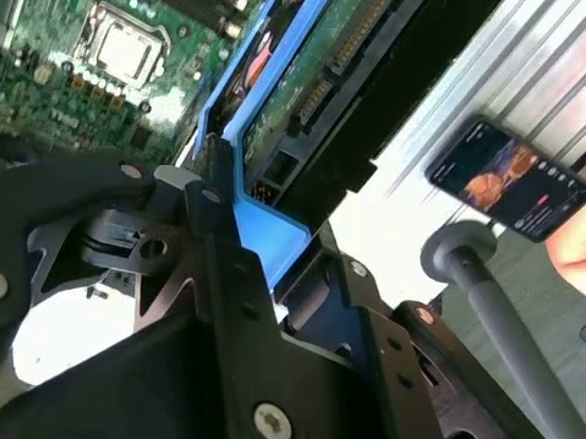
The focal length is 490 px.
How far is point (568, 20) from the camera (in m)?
0.403
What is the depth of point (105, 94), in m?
0.429
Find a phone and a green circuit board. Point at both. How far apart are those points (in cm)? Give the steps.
Phone: at (488, 168), depth ~ 46.3 cm
Green circuit board: at (124, 82), depth ~ 42.3 cm
Offset in the image plane ~ 35.0 cm
Depth offset = 46.3 - 42.3 = 4.0 cm
Distance = sqrt(offset in the image plane**2 + depth offset**2) = sqrt(35.0**2 + 4.0**2) = 35.2 cm
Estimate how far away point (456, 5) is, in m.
0.106
